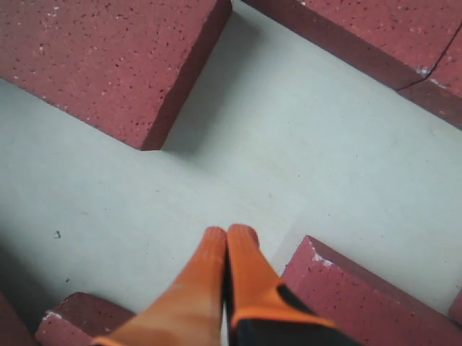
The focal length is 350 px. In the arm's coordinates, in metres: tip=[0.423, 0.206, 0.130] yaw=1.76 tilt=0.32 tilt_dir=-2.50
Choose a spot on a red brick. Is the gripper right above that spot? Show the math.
Red brick: at (84, 316)
Where the gripper would land: (253, 186)
Gap right in the image ≈ -0.109 m
Gap up in the image ≈ -0.087 m
Image right, in the arm's axes = (cos(yaw), sin(yaw)) = (cos(1.76), sin(1.76)) = (-0.188, 0.982)
Image up, in the arm's axes = (-sin(yaw), cos(yaw)) = (-0.982, -0.188)
Move = gap right * image right + gap up * image up = -0.109 * (-0.188, 0.982) + (-0.087) * (-0.982, -0.188) = (0.106, -0.091) m
New position = tip + move = (0.423, 0.206) + (0.106, -0.091) = (0.529, 0.115) m
Length of the move = sqrt(0.106^2 + (-0.091)^2) = 0.140 m
Lined up (within 0.02 m)? 0.140 >= 0.02, so no
